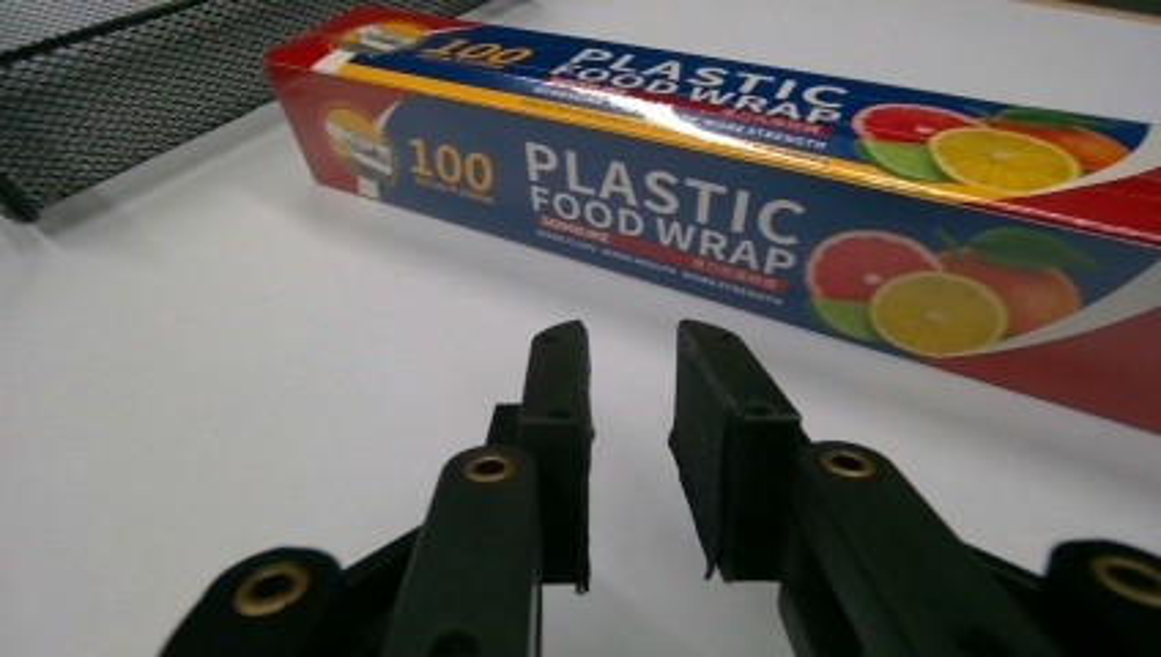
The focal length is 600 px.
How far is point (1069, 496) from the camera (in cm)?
14.4
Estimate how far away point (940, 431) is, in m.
0.157
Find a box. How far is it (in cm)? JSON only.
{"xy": [929, 225], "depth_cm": 14.2}
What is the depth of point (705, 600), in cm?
13.5
